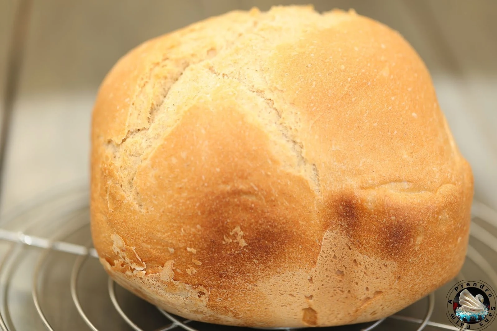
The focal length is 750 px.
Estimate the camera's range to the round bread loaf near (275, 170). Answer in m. 0.344 m
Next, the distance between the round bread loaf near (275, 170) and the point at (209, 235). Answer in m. 0.043 m
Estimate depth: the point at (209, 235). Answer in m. 0.349 m
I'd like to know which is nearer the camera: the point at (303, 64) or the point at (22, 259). the point at (303, 64)
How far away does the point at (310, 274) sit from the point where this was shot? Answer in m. 0.356 m
